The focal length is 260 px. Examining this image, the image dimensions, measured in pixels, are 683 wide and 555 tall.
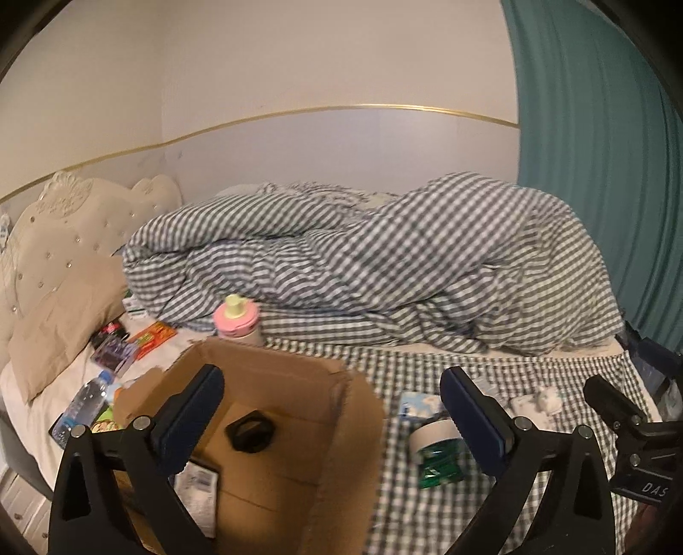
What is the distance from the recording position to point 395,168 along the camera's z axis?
1.140 meters

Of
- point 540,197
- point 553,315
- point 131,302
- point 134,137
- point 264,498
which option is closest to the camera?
point 264,498

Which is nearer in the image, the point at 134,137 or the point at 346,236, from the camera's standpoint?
the point at 346,236

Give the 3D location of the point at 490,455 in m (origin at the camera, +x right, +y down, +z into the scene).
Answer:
(0.052, 0.053, 0.063)

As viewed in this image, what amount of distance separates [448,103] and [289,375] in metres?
1.298

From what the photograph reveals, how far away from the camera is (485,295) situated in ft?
1.373

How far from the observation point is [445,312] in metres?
0.497

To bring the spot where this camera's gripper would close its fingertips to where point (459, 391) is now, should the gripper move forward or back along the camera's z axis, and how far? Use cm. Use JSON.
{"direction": "back", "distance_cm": 3.8}

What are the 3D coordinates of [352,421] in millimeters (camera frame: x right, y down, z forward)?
(21, 129, 242)

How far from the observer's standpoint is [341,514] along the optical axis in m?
0.171

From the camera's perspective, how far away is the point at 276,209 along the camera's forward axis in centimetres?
57.6

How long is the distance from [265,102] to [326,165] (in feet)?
1.625

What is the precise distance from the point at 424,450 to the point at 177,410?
1.140ft

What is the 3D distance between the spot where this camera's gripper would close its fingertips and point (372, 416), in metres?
0.199

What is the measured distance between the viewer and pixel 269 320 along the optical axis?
0.543 m

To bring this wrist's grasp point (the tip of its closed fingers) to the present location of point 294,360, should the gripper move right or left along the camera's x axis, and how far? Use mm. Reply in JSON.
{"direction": "left", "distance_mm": 46}

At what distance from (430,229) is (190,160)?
155.8 centimetres

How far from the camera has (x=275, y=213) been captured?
1.871 feet

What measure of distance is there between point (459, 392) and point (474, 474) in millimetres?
324

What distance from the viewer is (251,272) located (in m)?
0.533

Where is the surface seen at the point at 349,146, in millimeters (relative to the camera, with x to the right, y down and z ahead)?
(87, -708, 1133)

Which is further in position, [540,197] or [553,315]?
[540,197]

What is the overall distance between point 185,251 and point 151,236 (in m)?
0.096

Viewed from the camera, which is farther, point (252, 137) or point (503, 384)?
point (252, 137)

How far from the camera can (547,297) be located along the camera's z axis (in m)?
0.380

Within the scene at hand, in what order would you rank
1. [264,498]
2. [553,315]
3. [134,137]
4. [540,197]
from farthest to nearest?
[134,137]
[540,197]
[553,315]
[264,498]

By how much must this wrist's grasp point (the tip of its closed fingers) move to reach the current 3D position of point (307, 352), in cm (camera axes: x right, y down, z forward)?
(-5.1, 8.9, 40.1)
